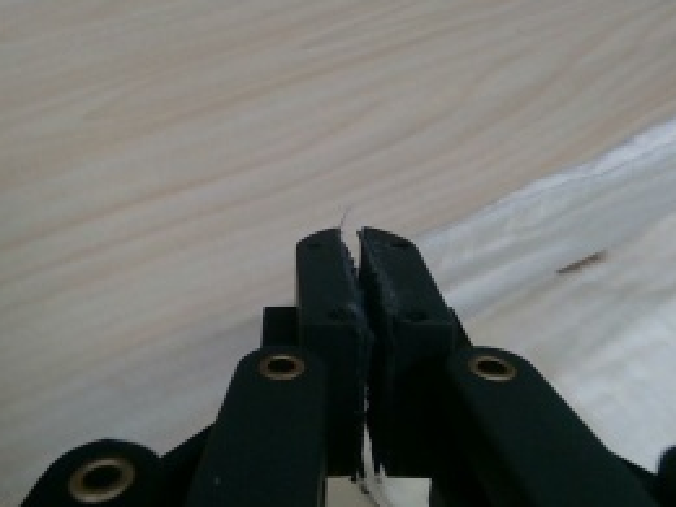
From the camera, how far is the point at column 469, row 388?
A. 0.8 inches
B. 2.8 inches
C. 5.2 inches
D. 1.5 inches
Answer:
B.
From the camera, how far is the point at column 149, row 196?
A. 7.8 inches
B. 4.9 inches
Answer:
A.
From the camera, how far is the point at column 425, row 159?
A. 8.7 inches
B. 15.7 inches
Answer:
A.
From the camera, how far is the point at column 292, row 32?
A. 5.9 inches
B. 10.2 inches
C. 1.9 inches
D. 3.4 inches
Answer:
B.
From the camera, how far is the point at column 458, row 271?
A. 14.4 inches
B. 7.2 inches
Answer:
B.
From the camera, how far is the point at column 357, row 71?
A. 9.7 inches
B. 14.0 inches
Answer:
A.
